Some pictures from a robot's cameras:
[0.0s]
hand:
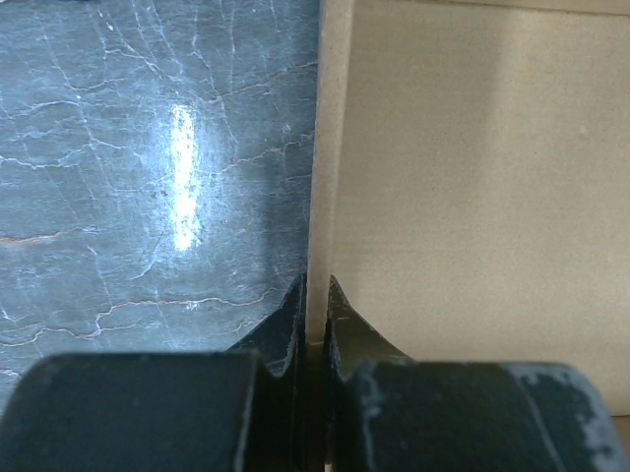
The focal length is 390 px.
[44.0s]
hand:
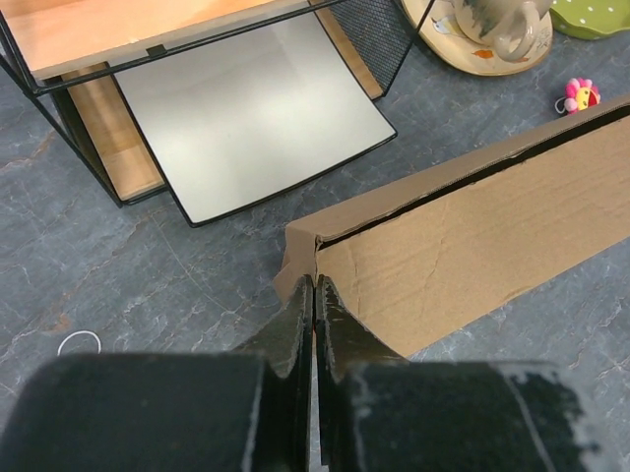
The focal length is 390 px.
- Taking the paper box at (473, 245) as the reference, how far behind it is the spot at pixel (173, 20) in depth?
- 3.8 centimetres.
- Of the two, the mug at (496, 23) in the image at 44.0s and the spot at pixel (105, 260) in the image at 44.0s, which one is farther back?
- The mug at (496, 23) in the image at 44.0s sits farther back.
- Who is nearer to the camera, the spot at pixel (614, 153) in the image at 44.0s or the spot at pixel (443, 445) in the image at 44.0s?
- That's the spot at pixel (443, 445) in the image at 44.0s.
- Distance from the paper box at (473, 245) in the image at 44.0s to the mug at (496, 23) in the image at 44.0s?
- About 35.9 centimetres apart.
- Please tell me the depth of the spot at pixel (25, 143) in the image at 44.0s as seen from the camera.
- Looks like 34.7 centimetres.
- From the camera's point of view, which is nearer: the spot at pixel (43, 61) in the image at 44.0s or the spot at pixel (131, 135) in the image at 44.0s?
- The spot at pixel (43, 61) in the image at 44.0s is nearer.
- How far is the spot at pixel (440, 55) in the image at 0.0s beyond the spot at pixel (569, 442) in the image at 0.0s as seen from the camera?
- It's 10.1 centimetres farther away.
